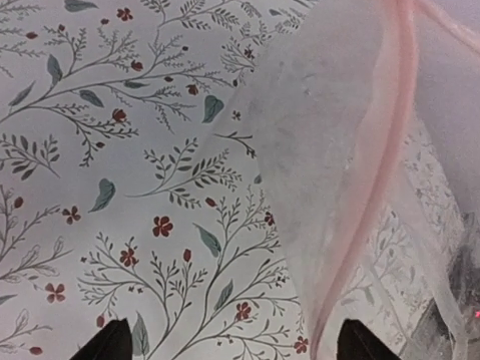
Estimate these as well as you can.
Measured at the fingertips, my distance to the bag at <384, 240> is 14.1in.
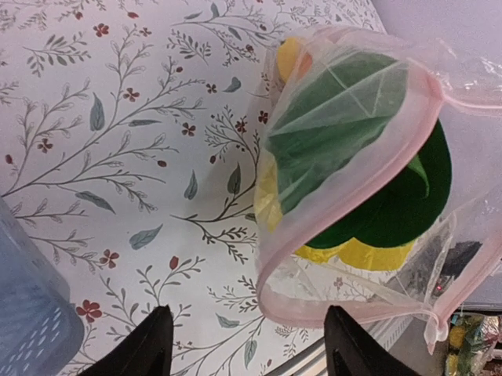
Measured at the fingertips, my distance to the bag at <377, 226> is 3.4in.
